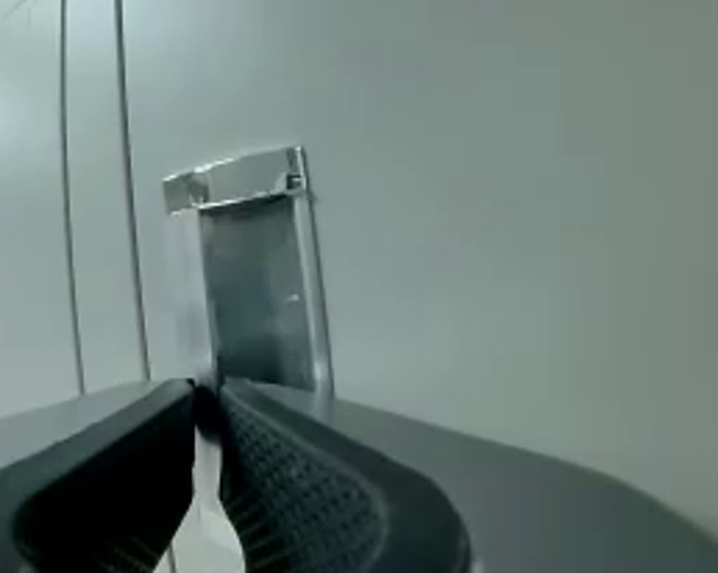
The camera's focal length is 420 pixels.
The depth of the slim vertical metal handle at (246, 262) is 4.3 in.
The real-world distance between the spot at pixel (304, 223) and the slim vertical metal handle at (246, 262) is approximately 0.7 in.
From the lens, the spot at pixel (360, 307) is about 3.6 in away.
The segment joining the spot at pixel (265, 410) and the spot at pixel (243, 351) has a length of 0.8 in.
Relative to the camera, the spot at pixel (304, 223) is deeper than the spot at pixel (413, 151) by 0.9 in.
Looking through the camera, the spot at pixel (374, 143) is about 3.4 in away.
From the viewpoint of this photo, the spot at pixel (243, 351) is 4.4 in away.
